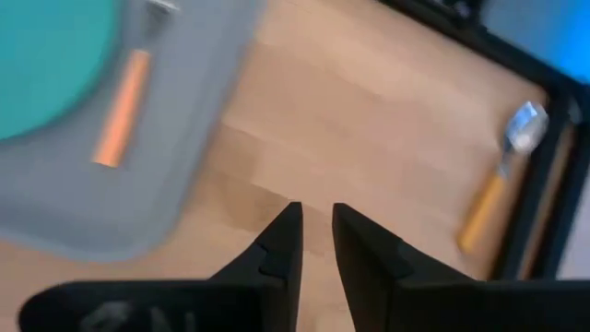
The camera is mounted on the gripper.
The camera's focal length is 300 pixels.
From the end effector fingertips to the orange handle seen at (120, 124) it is 25 centimetres.
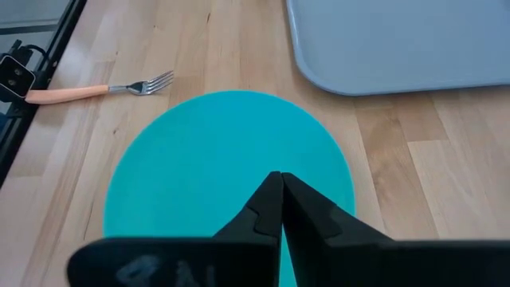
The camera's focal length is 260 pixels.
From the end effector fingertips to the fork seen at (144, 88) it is 31 centimetres.
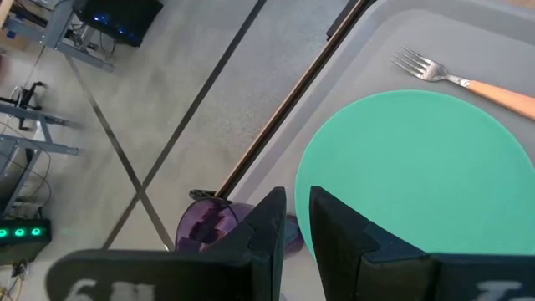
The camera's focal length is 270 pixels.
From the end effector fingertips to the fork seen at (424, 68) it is 32 centimetres.
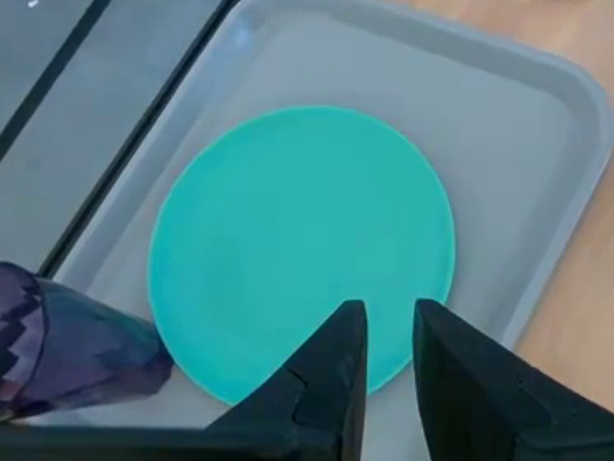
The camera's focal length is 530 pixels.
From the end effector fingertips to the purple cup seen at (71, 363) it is 27 centimetres.
